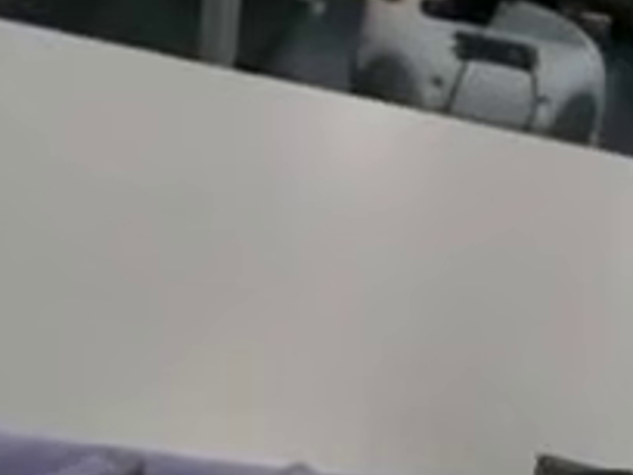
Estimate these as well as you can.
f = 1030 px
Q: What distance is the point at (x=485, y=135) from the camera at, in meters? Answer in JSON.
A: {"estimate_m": 0.543}
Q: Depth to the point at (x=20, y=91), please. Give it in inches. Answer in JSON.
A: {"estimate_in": 19.9}
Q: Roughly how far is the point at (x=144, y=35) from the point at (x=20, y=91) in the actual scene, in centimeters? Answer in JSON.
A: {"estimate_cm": 222.6}
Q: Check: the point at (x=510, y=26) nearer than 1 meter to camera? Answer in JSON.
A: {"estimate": false}
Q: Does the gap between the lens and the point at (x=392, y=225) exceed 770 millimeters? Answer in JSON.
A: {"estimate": false}
